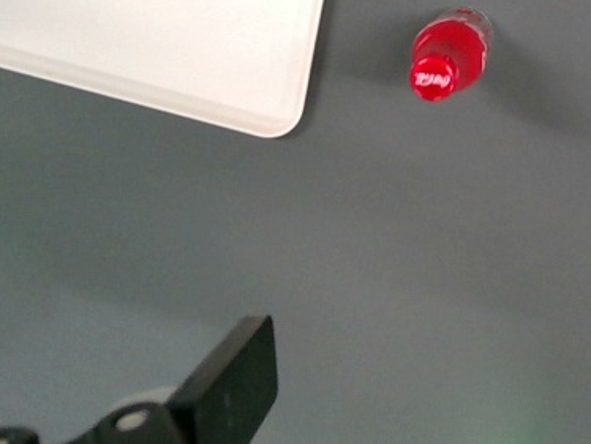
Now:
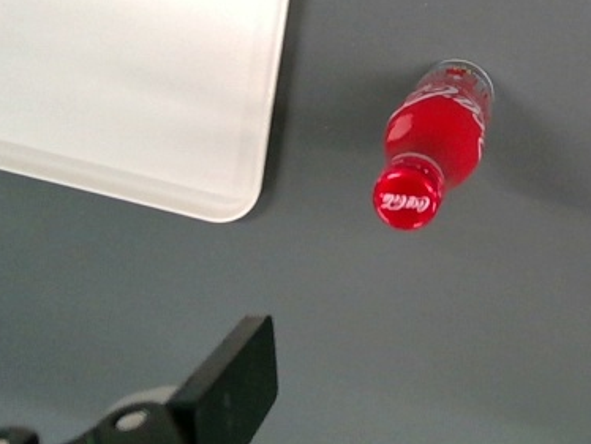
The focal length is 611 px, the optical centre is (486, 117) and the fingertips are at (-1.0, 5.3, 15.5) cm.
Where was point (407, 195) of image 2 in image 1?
[435, 74]
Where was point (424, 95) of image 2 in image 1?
[442, 19]
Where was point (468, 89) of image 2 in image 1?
[474, 22]
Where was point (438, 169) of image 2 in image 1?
[455, 62]
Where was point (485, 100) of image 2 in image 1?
[487, 33]
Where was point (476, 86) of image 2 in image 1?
[480, 22]
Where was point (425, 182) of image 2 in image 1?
[447, 66]
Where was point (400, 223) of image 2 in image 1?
[428, 95]
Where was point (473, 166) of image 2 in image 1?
[478, 74]
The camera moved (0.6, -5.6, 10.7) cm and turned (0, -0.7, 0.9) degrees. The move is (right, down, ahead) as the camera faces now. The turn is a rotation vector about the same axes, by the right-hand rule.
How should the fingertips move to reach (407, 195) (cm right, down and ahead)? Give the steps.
Match in image 1: (435, 74)
Lens distortion: small
Corrected for the turn = (435, 74) rotated by (0, 0.7, -0.9) degrees = (442, 75)
Shift in y = 75 − 195 = -120 px
Pixels from centre = 75 − 117 = -42 px
Depth = (focal length × move down − pixels from centre × move ahead) ÷ shift = (611 × (-5.6) − (-42) × 10.7) ÷ (-120) = (-3421.6 − (-449.4)) ÷ (-120) = -2972.2 ÷ (-120) = 24.8 cm
Right of the camera = (x − centre x) × depth ÷ focal length = (407 − 486) × 24.8 ÷ 611 = -3.2 cm
Down from the camera = (y − centre y) × depth ÷ focal length = (195 − 117) × 24.8 ÷ 611 = 3.2 cm
From the fingertips = (right, down, depth) − fingertips = (-3.2, 3.2, 24.8) − (-1.0, 5.3, 15.5) = (-2.2, -2.1, 9.3) cm
Would closing now pinch that exact spot? no
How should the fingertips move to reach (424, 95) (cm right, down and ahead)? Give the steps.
Match in image 1: (442, 19)
Lens distortion: small
Corrected for the turn = (442, 19) rotated by (0, 0.7, -0.9) degrees = (448, 20)
Shift in y = 20 − 95 = -75 px
Pixels from centre = 20 − 117 = -97 px
Depth = (focal length × move down − pixels from centre × move ahead) ÷ shift = (611 × (-5.6) − (-97) × 10.7) ÷ (-75) = (-3421.6 − (-1037.9)) ÷ (-75) = -2383.7 ÷ (-75) = 31.8 cm
Right of the camera = (x − centre x) × depth ÷ focal length = (424 − 486) × 31.8 ÷ 611 = -3.2 cm
Down from the camera = (y − centre y) × depth ÷ focal length = (95 − 117) × 31.8 ÷ 611 = -1.1 cm
From the fingertips = (right, down, depth) − fingertips = (-3.2, -1.1, 31.8) − (-1.0, 5.3, 15.5) = (-2.2, -6.4, 16.3) cm
Would closing now pinch that exact spot? no
